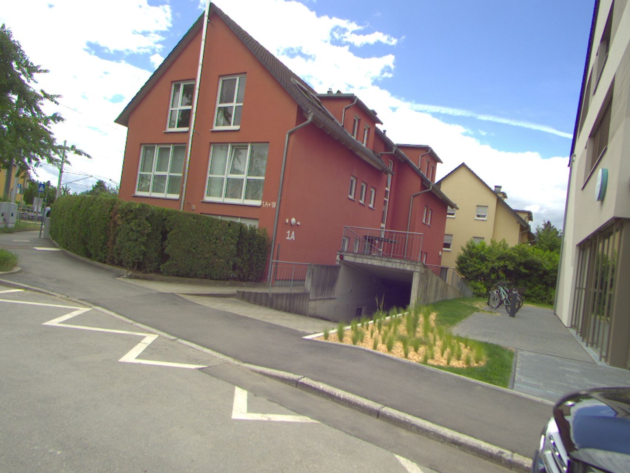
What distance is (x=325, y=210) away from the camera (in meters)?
16.0

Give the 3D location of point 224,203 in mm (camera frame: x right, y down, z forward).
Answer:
(-3422, -1214, 15049)

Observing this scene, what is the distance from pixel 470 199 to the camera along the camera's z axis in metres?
32.7

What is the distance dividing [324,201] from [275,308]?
5.76 meters

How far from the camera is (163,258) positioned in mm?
11580

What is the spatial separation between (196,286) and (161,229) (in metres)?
1.77

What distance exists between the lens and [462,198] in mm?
33047

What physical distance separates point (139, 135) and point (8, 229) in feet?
34.8

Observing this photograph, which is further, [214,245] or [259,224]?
[259,224]

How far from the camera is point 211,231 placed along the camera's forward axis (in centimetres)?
1184

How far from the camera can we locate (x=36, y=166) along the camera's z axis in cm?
2623

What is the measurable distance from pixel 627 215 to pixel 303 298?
8.62 metres

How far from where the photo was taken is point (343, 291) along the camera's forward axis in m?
14.9

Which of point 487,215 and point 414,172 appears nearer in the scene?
point 414,172

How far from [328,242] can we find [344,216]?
1655 mm

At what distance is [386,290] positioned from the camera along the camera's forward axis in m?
19.0

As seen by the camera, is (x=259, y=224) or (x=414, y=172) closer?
(x=259, y=224)

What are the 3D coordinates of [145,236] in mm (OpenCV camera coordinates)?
(-4463, 12, 10595)

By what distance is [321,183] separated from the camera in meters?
15.5

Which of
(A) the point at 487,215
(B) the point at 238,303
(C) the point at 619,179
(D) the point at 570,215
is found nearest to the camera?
(C) the point at 619,179

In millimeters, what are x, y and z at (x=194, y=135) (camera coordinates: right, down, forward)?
(-4833, -3903, 16183)

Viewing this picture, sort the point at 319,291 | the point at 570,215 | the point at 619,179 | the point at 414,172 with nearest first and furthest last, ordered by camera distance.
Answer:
the point at 619,179 → the point at 319,291 → the point at 570,215 → the point at 414,172

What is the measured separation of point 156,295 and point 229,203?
22.1ft
